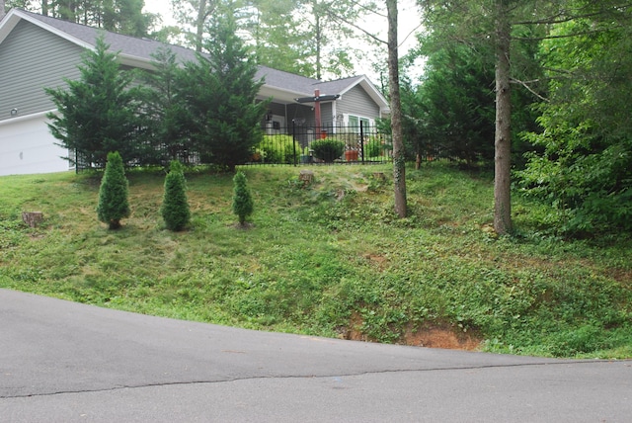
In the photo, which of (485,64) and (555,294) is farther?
(485,64)

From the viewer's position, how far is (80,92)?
13.6 meters

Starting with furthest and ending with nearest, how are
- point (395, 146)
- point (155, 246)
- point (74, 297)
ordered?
point (395, 146)
point (155, 246)
point (74, 297)

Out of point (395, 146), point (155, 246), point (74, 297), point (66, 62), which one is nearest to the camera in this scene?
point (74, 297)

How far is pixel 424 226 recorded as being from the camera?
1217 cm

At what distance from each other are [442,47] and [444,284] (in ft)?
14.9

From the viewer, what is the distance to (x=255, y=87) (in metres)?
14.4

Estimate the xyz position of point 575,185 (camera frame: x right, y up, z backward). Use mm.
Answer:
(5182, 523, -11359)

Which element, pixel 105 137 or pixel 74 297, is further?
pixel 105 137

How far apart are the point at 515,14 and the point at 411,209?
16.0 feet

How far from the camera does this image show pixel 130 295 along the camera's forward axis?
359 inches

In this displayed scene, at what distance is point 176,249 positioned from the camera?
1069cm

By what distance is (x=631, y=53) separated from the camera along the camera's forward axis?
28.9 feet

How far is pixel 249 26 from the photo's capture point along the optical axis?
37156 mm

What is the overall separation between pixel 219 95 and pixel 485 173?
714cm

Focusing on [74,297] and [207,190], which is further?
[207,190]

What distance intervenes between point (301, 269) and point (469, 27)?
511cm

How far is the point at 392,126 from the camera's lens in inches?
508

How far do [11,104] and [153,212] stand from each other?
12365 millimetres

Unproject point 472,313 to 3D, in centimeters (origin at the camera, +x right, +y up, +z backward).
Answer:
(240, -157, -872)

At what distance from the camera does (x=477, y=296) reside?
29.9ft

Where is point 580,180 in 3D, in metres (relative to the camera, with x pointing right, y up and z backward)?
(5.21, 0.61, -11.21)

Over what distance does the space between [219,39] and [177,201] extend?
515 cm
